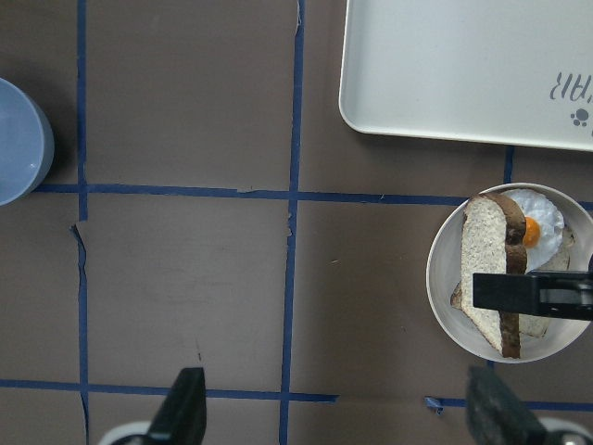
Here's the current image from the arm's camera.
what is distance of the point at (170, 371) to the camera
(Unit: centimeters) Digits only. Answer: 50.9
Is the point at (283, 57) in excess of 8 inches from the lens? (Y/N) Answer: Y
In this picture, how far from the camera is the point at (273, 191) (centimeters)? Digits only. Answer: 48.8
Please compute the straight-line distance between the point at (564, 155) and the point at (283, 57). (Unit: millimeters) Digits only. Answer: 334
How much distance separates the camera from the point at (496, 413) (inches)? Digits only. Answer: 4.9
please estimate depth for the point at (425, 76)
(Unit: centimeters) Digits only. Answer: 47.3
